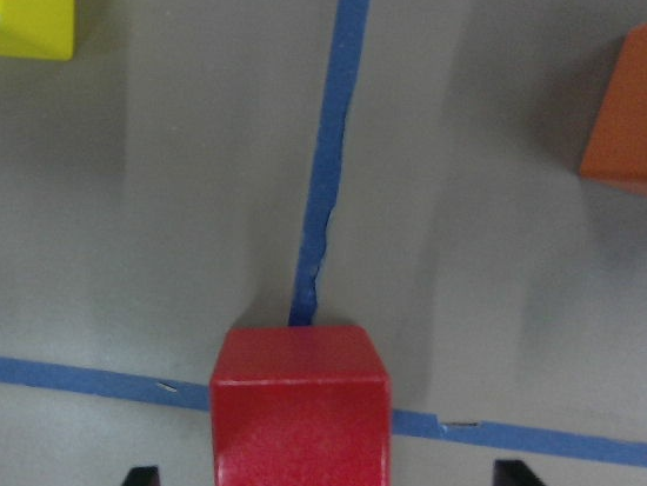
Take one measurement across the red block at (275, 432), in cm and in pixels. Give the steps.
Physical size ~ 4.8 cm
Edges: (213, 435), (389, 429)
Apparent size = sqrt((389 - 213)**2 + (435 - 429)**2) = 176 px
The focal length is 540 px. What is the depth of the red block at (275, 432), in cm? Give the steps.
Depth = focal length * physical size / apparent size = 540 * 4.8 / 176 = 14.7 cm
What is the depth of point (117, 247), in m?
0.19
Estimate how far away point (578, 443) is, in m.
0.20
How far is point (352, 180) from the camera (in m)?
0.18
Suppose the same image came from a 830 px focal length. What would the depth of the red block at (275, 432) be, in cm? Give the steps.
Depth = focal length * physical size / apparent size = 830 * 4.8 / 176 = 22.6 cm
